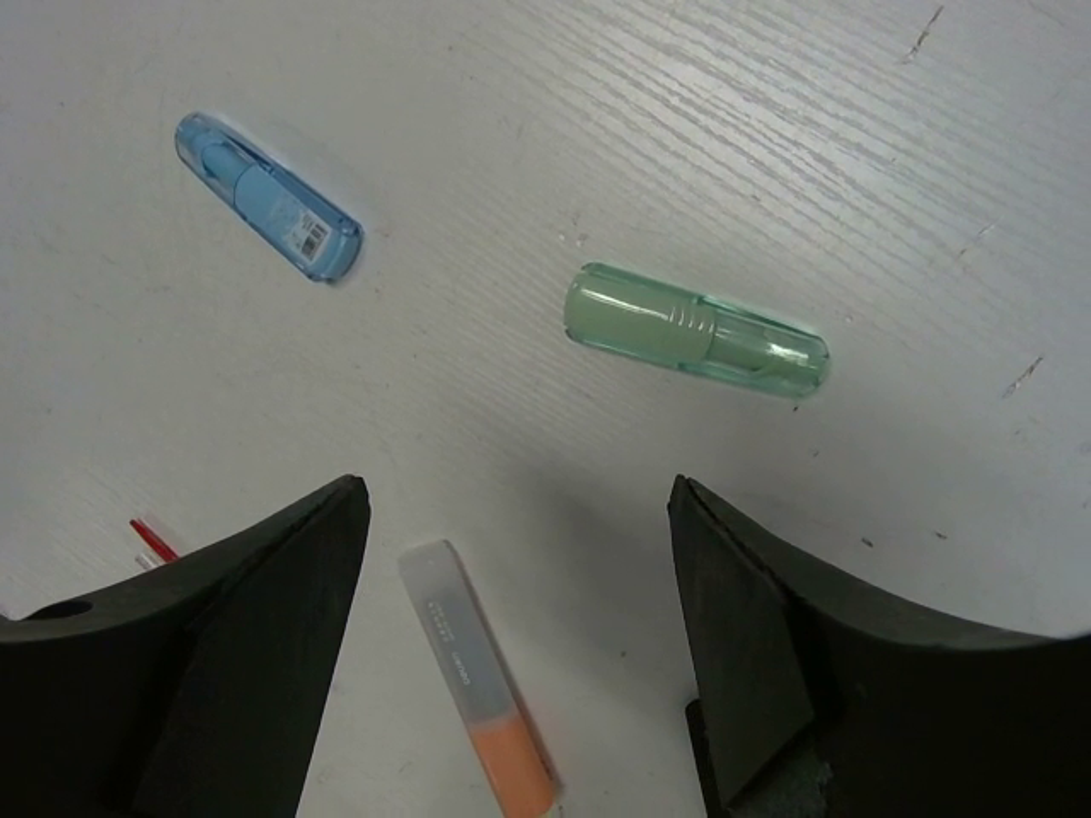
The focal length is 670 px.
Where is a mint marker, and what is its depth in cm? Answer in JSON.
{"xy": [696, 331], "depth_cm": 21.2}
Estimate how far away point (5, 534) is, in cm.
34.9
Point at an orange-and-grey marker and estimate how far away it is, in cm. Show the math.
Pixel: (481, 699)
Edges: (452, 693), (503, 671)
Size in the image = √((503 - 452)² + (693 - 671)²) = 56 px
Actual size ≈ 2.2 cm
Distance from the camera = focal length × actual size / size in the image = 670 × 2.2 / 56 = 26.3 cm
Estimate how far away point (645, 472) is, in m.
0.239
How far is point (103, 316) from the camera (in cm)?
29.8
